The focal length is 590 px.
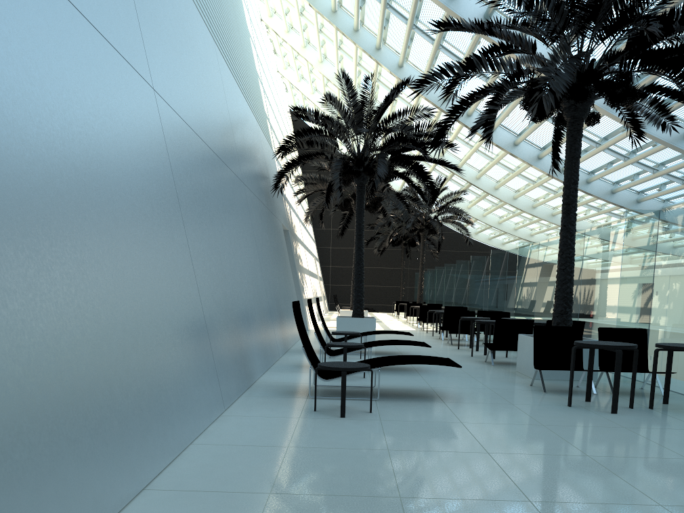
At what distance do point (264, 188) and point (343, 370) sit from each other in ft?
30.8

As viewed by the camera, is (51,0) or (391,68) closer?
(51,0)

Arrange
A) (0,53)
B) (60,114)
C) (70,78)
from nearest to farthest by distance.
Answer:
(0,53)
(60,114)
(70,78)

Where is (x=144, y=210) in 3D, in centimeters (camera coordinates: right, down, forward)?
(-161, -36, 496)

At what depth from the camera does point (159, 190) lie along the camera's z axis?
555cm

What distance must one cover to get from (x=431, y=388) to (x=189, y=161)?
419 cm

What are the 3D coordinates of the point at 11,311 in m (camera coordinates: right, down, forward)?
(-1.49, 0.25, 2.66)

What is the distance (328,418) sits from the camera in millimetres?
5791

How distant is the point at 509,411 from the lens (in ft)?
21.1

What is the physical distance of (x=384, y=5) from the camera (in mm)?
18718

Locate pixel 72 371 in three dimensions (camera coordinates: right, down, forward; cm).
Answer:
(-142, 60, 305)

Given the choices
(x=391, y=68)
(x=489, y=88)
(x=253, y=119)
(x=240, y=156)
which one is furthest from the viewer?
(x=391, y=68)

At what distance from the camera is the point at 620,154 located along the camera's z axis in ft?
60.9

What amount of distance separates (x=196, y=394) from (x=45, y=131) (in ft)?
8.28

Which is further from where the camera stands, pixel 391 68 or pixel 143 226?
pixel 391 68

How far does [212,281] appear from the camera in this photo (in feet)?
22.4

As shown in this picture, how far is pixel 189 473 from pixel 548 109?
6.69 m

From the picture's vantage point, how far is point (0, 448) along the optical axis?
2.29 meters

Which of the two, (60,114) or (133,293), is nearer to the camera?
(60,114)

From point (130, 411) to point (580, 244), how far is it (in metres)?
10.4

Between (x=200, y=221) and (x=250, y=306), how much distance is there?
8.00 ft

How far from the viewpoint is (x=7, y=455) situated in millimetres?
2324

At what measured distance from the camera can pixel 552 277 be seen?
13.7m
